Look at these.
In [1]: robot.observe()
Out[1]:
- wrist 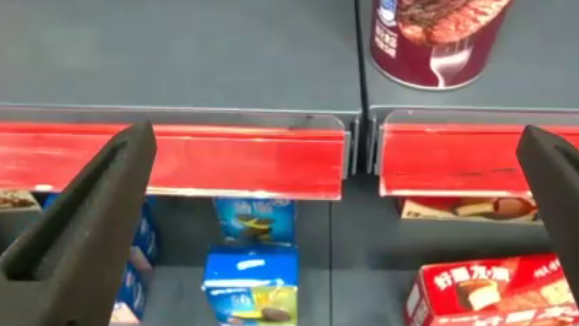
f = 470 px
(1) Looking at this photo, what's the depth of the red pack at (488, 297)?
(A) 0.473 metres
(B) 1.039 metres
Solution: A
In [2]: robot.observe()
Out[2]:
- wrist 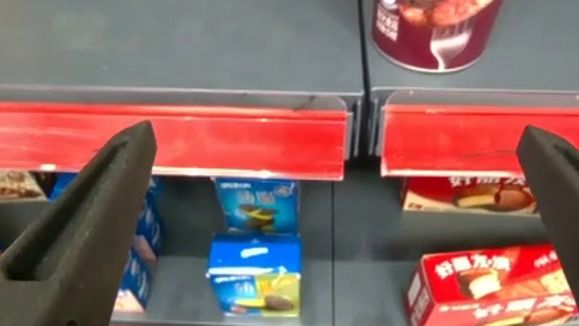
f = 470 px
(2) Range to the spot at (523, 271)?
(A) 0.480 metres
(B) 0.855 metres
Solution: A
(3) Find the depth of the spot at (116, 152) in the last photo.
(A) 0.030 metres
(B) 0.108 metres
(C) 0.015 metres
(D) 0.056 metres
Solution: B
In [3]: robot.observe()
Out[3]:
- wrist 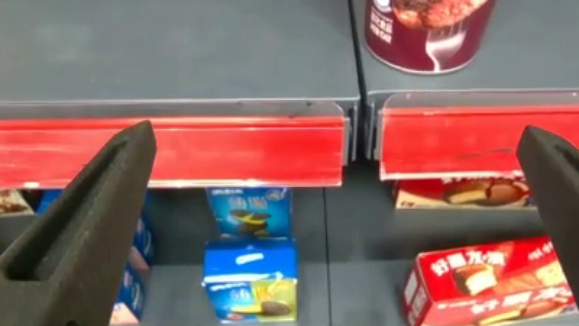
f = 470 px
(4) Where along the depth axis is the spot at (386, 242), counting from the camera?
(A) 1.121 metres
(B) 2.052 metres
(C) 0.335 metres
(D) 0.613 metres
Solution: D
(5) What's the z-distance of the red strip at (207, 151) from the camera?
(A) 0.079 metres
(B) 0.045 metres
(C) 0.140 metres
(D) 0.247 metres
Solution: D
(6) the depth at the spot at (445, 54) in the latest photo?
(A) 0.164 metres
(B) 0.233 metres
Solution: B
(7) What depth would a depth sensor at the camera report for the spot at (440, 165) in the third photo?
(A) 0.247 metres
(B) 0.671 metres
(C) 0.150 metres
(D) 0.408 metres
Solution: A
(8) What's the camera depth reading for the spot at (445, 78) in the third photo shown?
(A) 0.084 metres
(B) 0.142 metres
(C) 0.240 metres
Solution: C
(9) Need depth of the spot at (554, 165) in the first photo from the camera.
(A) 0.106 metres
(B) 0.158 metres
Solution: A
